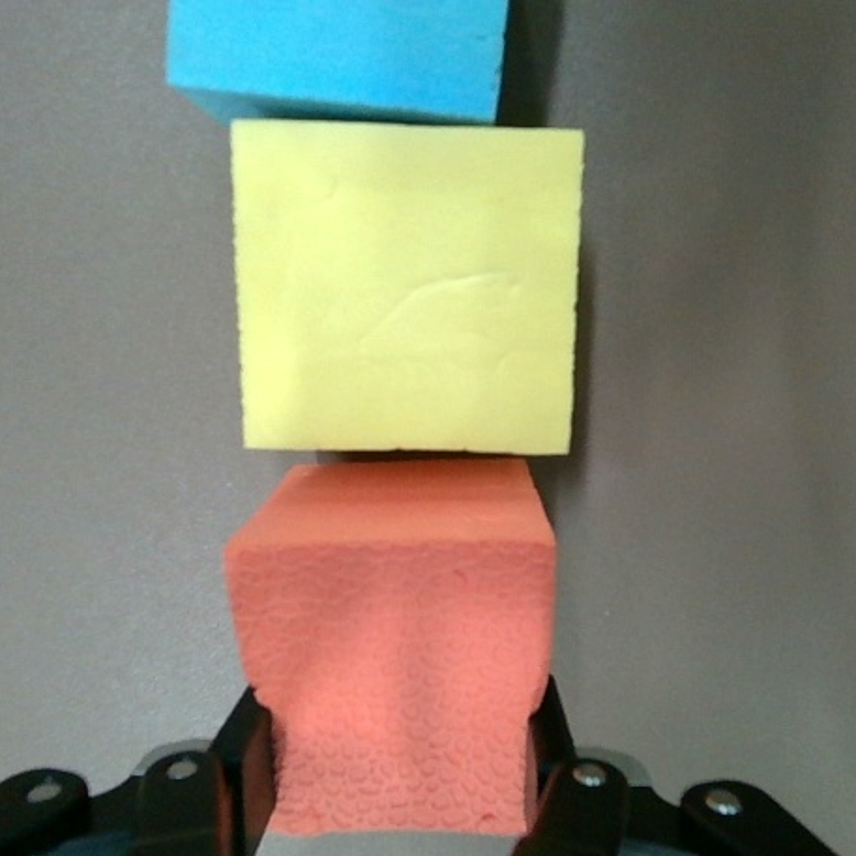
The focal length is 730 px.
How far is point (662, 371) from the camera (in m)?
0.20
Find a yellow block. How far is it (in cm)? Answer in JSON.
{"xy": [409, 251], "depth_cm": 13.1}
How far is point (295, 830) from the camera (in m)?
0.14
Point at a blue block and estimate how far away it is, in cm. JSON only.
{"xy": [392, 60], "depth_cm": 12.6}
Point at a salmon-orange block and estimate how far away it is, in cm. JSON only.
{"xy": [392, 585], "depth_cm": 12.9}
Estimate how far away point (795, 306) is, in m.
0.20
